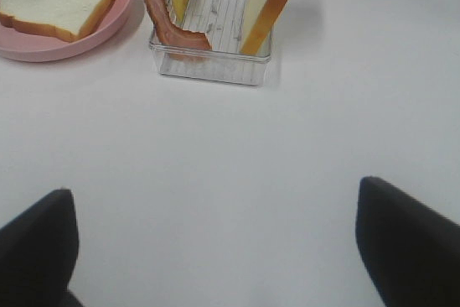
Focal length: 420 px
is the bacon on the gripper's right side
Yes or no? no
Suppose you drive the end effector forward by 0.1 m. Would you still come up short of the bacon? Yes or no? yes
